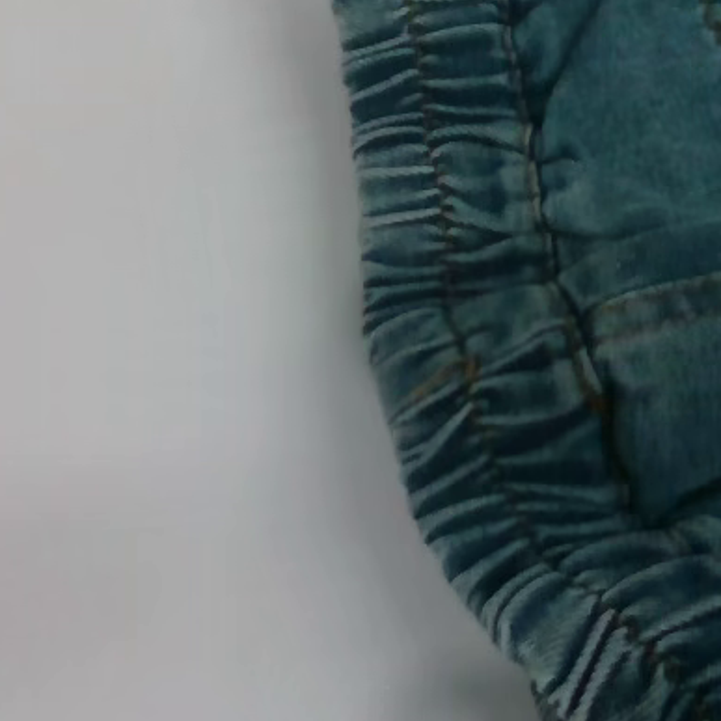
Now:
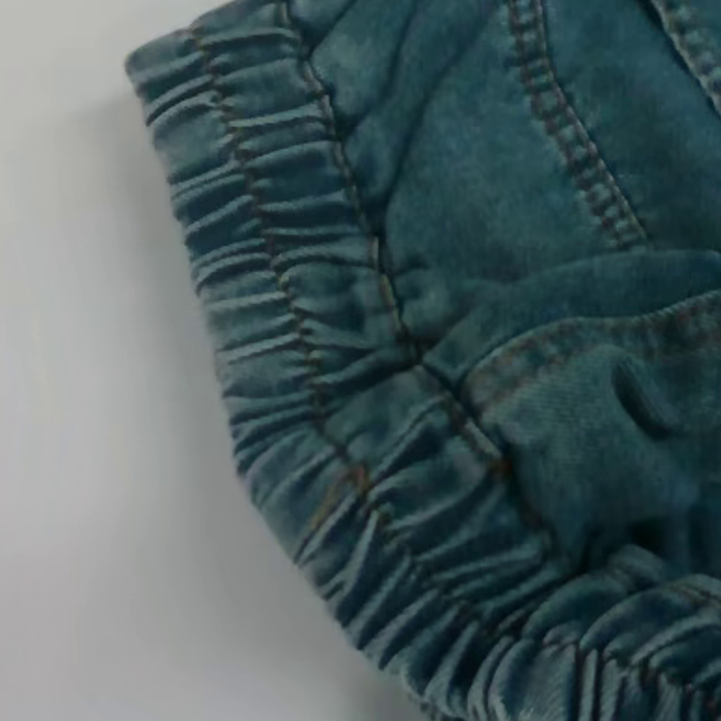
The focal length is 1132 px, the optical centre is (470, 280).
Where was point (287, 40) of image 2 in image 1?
out of view
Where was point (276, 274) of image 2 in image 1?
[429, 149]
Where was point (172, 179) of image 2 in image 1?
[345, 46]
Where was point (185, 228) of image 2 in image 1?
[351, 95]
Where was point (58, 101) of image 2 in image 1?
out of view
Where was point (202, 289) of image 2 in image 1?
[357, 155]
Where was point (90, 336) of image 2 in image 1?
[244, 185]
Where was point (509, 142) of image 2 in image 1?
[679, 47]
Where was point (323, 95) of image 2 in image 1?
out of view
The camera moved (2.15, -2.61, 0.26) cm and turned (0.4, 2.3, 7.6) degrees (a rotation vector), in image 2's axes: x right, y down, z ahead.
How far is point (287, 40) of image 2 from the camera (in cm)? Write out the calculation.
In image 1: out of view, so can't triangulate
Depth by eye ≈ 26.9 cm
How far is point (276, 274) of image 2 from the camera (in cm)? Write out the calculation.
In image 1: (429, 149)
Lens distortion: small
Without the rotation = (429, 149) rotated by (-0.4, -2.3, -7.6) degrees = (367, 166)
Parallax in y = 166 - 274 = -108 px
Pixels from centre = 166 - 280 = -114 px
Depth = (focal length × move down - pixels from centre × move ahead) / parallax = (1132 × (-2.61) - (-114) × 0.26) / (-108) = (-2954.52 - (-29.64)) / (-108) = -2924.88 / (-108) = 27.1 cm
